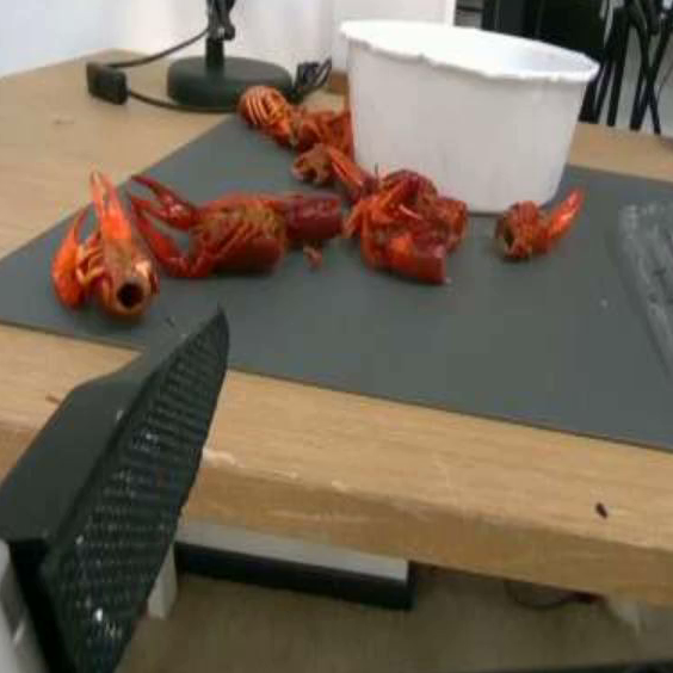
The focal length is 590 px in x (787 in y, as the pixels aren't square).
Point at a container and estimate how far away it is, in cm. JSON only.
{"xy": [463, 106], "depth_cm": 42.3}
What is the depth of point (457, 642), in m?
1.047
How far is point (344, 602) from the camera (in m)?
1.082
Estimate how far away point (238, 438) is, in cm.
23.4
